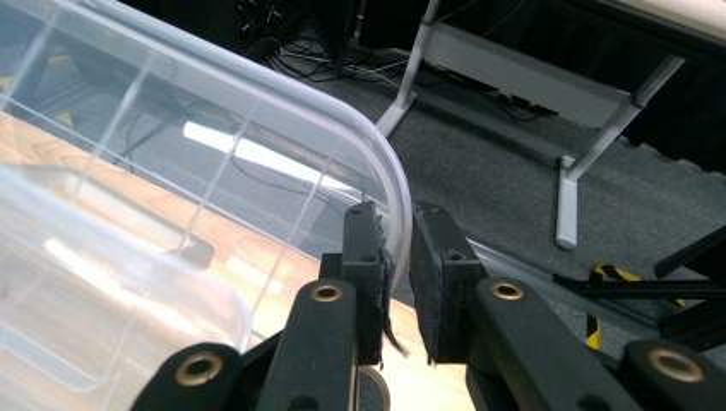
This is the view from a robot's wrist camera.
The image puts the grey frame leg at pixel (569,184) at a depth of five feet.
The distance between the lens and pixel (495,91) is six feet.
In the real scene, pixel (427,185) and the grey frame leg at pixel (569,184) are separated by two feet, point to point.
Pixel (415,190) is at a depth of four feet.
Pixel (485,233) is at a depth of four feet.
Seen from the camera, pixel (427,185) lies at a depth of four feet.
